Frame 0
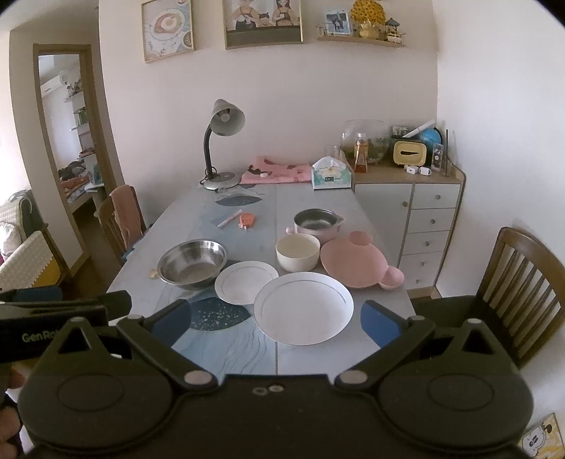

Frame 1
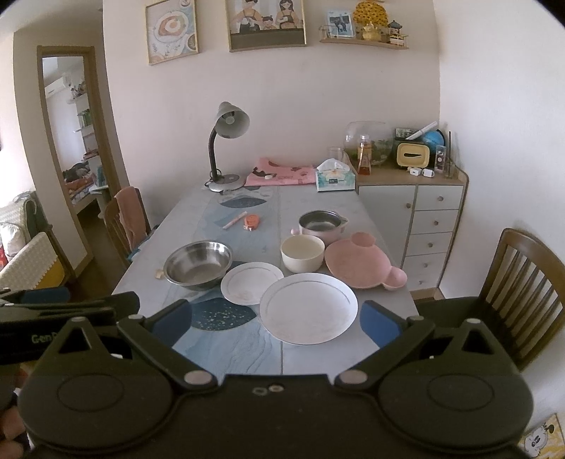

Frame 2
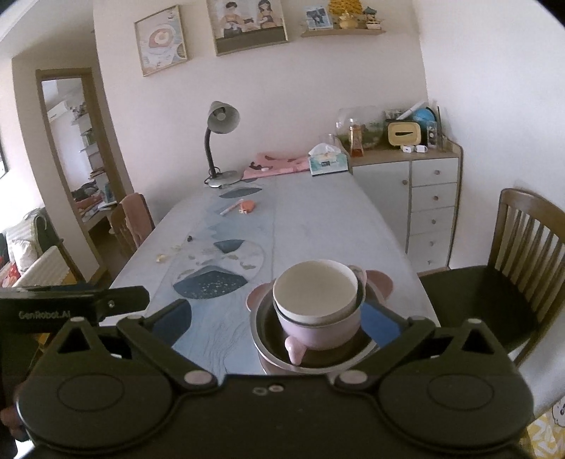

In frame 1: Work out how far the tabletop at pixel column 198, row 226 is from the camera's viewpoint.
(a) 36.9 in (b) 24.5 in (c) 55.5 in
a

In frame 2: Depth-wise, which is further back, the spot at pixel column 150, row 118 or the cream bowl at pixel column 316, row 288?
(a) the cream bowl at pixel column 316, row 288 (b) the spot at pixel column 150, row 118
b

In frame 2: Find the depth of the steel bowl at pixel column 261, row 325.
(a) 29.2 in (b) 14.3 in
b

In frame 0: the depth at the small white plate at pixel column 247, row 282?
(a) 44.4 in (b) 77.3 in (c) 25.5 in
c

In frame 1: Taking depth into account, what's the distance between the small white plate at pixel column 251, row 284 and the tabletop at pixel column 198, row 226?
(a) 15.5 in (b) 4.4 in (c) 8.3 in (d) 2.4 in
a

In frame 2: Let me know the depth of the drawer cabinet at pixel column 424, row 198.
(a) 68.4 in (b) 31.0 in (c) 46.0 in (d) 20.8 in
c

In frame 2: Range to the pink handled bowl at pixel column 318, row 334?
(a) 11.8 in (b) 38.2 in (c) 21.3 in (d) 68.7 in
a

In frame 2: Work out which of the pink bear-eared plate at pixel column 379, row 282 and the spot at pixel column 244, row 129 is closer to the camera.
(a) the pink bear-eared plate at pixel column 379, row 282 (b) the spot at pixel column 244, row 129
a

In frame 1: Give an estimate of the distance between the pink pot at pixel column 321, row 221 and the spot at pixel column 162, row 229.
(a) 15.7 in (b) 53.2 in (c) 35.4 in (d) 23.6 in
d

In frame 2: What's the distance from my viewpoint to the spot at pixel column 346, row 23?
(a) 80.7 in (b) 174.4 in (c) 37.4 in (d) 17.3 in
c

